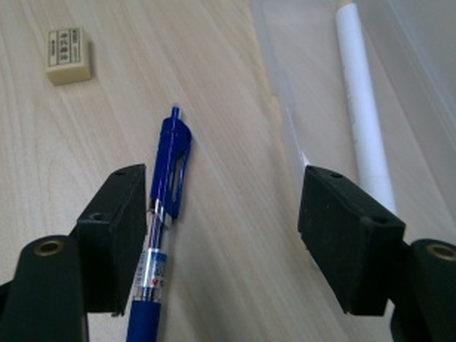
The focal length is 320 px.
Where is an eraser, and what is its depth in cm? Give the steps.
Position in the image: (68, 55)
Edge pixels: (48, 58), (87, 54)
Size in the image = sqrt((87 - 48)^2 + (58 - 54)^2) = 39 px
Actual size: about 2.2 cm
Depth = focal length * actual size / size in the image = 320 * 2.2 / 39 = 18.1 cm
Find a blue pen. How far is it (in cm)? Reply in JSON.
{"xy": [175, 136], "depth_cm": 15.8}
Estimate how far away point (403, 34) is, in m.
0.195
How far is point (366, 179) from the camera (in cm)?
14.4
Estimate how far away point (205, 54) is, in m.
0.194
